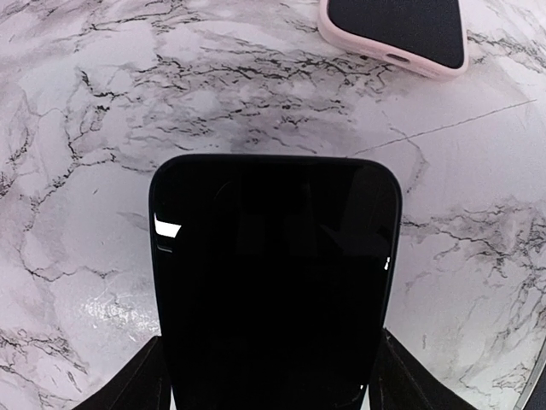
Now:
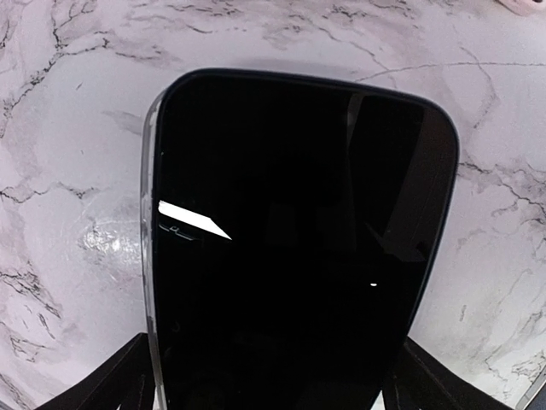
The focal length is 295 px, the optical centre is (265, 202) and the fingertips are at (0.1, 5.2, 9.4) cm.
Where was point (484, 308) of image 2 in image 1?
[445, 335]
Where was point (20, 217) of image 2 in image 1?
[50, 293]
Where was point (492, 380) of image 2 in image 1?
[473, 396]
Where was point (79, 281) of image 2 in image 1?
[104, 343]
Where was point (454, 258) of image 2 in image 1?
[404, 299]
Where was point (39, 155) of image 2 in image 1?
[66, 244]
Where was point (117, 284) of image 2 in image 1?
[136, 343]
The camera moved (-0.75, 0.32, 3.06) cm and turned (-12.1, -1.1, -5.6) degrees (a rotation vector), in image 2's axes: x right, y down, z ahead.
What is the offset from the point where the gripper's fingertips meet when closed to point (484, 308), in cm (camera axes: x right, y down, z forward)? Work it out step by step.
Match in image 1: (445, 335)
Lens distortion: too large to triangulate
Depth ≈ 9.4 cm
Right of the camera ≈ 9.1 cm
Down from the camera ≈ 4.4 cm
From the fingertips = (right, down, depth) - fingertips = (9.1, 4.4, 9.4) - (0.1, 5.2, 9.4) = (9.0, -0.8, 0.0) cm
Is that point where the fingertips would close? no
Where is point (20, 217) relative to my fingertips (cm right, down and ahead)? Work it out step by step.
Match in image 1: (50, 293)
Lens distortion: too large to triangulate
Depth ≈ 8.5 cm
Right of the camera ≈ -9.4 cm
Down from the camera ≈ 0.6 cm
From the fingertips = (right, down, depth) - fingertips = (-9.4, 0.6, 8.5) - (0.1, 5.2, 9.4) = (-9.5, -4.6, -0.9) cm
Is that point where the fingertips would close? no
